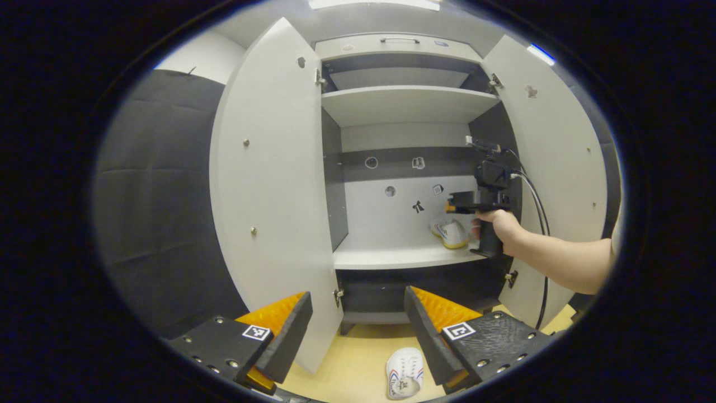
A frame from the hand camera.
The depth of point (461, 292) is 16.6 in.
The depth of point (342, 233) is 21.0 in.
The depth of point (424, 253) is 14.9 in.
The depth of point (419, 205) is 22.8 in.
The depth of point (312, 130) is 12.4 in.
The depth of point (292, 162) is 9.8 in.
